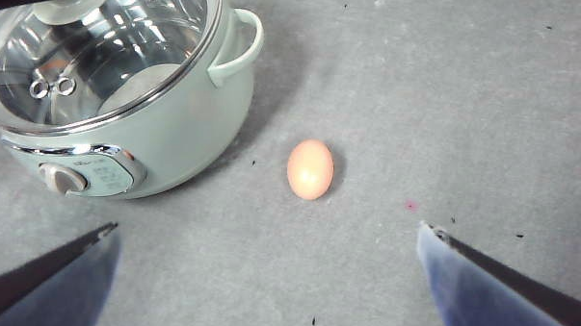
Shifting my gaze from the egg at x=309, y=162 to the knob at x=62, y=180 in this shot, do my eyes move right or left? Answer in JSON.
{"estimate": "left"}
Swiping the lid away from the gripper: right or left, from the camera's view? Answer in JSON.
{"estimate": "left"}
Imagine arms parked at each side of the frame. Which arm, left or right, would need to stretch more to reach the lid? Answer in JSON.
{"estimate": "right"}
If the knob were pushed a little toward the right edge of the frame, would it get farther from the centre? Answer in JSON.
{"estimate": "no"}
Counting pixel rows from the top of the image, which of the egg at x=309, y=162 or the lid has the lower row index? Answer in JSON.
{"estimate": "the lid"}
